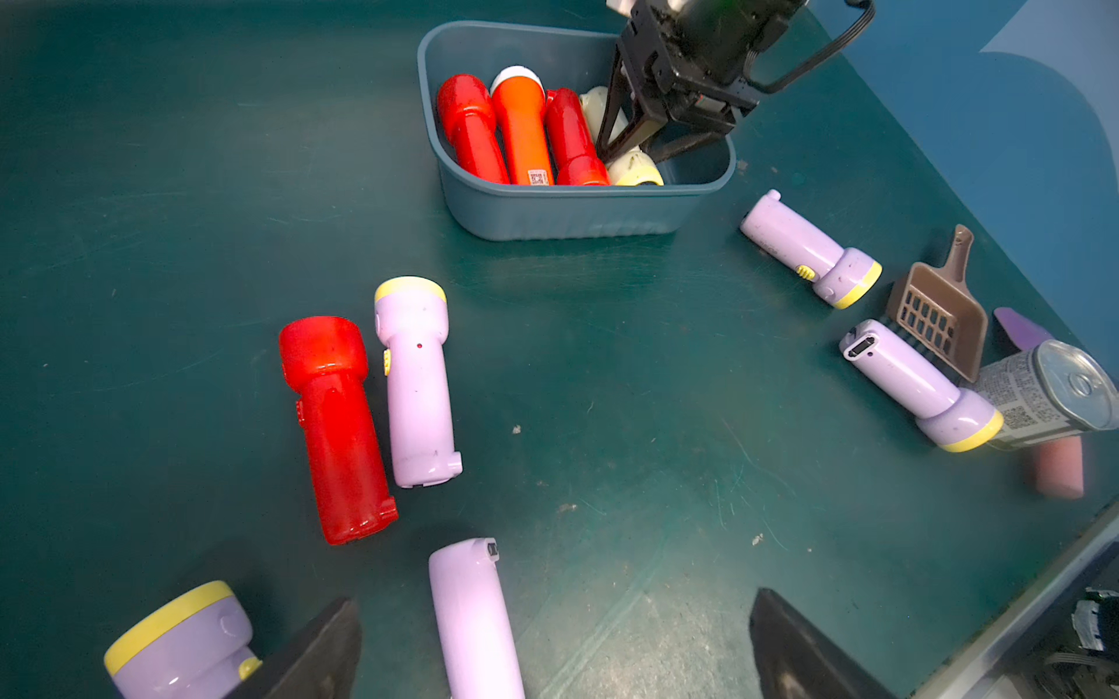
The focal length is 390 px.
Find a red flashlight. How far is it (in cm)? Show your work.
Location: (324, 360)
Opposite edges: (313, 317), (367, 534)
Apparent size = sqrt((367 - 313)**2 + (534 - 317)**2) = 224 px
Real size ~ 11.5 cm
Depth = focal length * real size / apparent size = 390 * 11.5 / 224 = 20.0 cm
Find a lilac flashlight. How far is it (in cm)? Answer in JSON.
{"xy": [957, 418], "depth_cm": 30.3}
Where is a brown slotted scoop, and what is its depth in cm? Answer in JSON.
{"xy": [934, 309], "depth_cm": 37.7}
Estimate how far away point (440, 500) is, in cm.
24.1
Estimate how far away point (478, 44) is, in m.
0.311
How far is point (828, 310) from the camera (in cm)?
36.3
